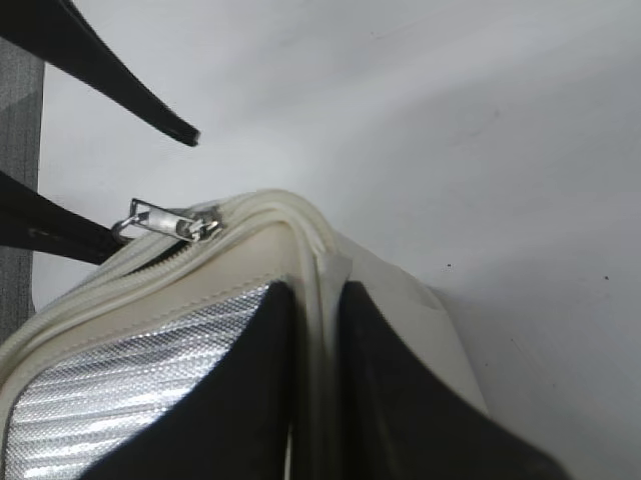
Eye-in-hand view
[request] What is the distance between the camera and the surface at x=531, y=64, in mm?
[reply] around 233 millimetres
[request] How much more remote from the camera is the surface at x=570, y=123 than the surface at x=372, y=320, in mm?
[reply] around 122 millimetres
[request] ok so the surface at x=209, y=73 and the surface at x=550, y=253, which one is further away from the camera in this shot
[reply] the surface at x=209, y=73
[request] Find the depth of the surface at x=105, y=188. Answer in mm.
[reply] around 346 millimetres
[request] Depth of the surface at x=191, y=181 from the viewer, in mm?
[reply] around 311 millimetres
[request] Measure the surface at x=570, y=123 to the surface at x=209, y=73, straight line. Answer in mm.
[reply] around 221 millimetres
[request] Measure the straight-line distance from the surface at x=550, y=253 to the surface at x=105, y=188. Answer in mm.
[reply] around 285 millimetres
